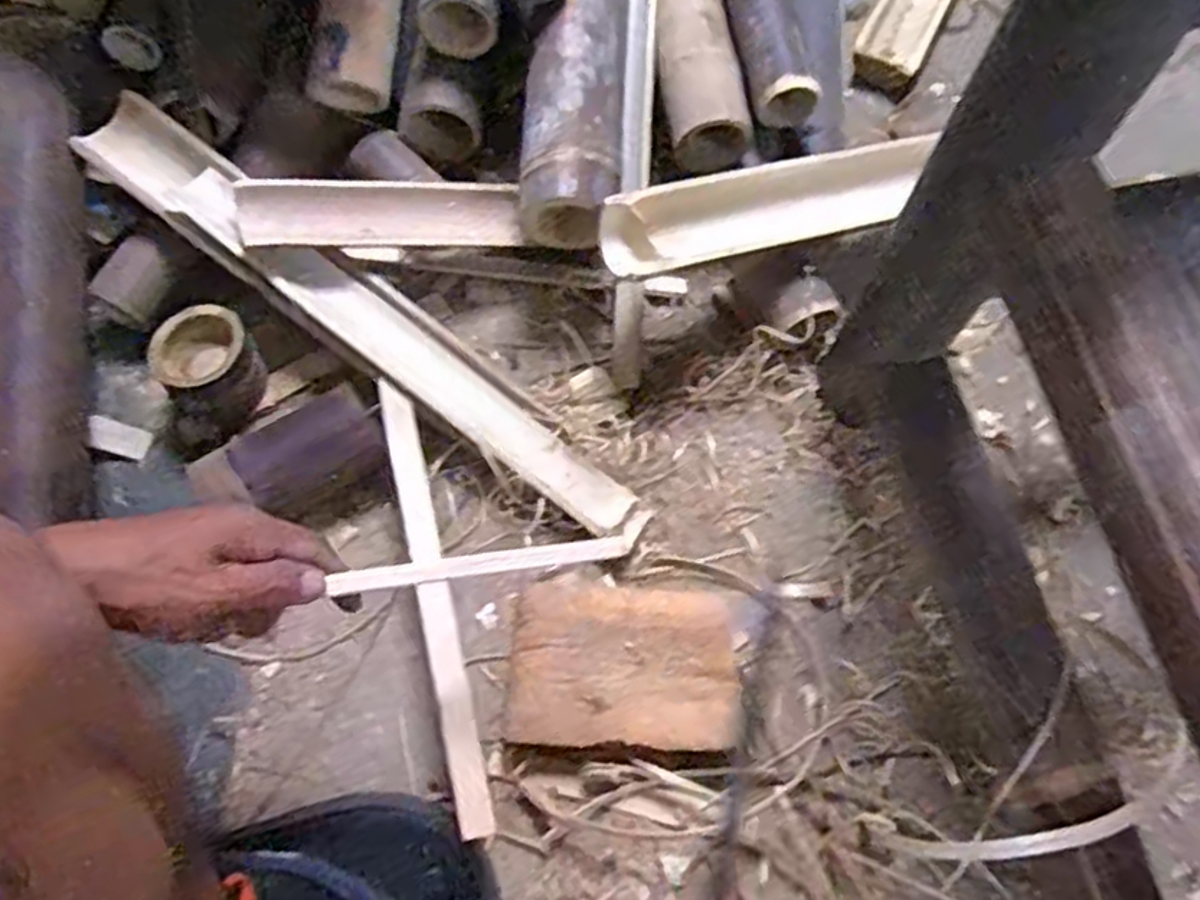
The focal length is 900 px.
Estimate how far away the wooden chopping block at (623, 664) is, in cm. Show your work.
Edge pixels: (507, 667), (740, 667)
True span ≈ 17.2 cm
Span in pixels = 740 − 507 = 233 px
Depth = focal length × true span ÷ span in pixels = 900 × 17.2 ÷ 233 = 66.4 cm
